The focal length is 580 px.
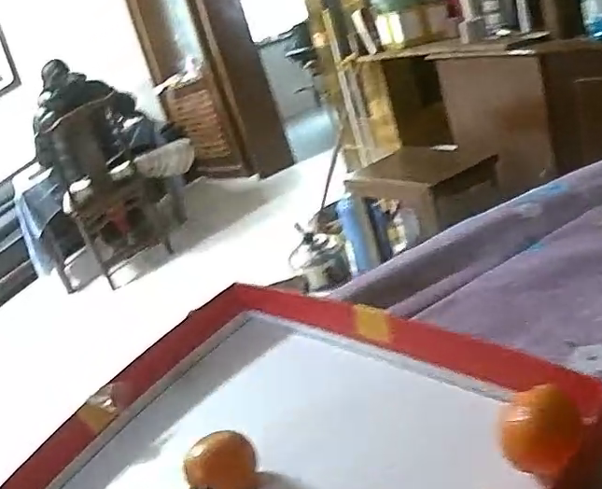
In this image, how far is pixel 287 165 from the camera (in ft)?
13.216

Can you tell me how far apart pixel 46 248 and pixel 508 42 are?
290.4 centimetres

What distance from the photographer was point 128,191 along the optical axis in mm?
3120

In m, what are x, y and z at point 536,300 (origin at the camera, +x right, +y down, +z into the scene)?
(0.139, 0.030, 0.322)

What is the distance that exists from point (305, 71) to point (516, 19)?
3.303 metres

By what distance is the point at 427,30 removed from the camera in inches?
75.93

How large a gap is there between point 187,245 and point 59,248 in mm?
900

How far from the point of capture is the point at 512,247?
1.272ft

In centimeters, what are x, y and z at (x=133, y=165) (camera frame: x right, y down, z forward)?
(-93.5, -48.3, 310.7)

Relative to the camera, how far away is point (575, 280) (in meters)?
0.328

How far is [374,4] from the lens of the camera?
1.928 meters

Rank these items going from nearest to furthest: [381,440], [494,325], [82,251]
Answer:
1. [381,440]
2. [494,325]
3. [82,251]

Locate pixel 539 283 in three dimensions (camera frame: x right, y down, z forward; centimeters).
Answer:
(14.7, 2.0, 33.8)

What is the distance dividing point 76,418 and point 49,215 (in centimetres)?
334.4

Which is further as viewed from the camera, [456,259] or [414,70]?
[414,70]

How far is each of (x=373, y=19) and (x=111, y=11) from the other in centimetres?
345.7

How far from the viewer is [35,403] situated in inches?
90.06

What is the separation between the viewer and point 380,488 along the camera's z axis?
8.52 inches

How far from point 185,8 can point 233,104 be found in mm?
869

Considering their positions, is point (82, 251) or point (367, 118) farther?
point (82, 251)

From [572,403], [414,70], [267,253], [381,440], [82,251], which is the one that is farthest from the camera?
[82,251]

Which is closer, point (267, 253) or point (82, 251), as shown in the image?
point (267, 253)

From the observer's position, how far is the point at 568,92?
55.04 inches
